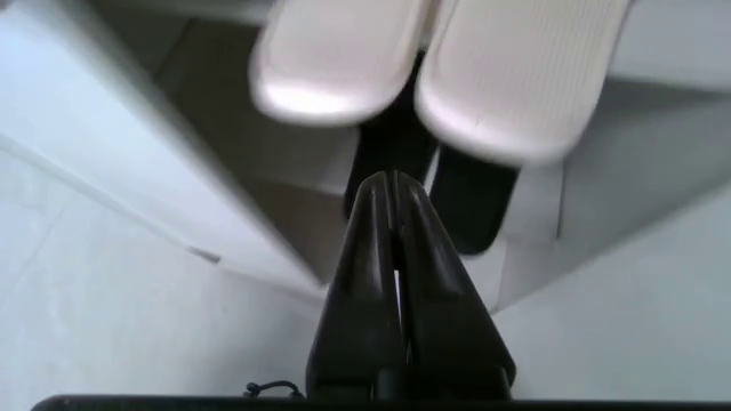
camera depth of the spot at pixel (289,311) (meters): 0.719
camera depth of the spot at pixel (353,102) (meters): 0.198
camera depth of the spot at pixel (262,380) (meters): 0.674
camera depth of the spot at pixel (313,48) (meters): 0.209
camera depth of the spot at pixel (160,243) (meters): 0.823
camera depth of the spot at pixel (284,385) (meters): 0.663
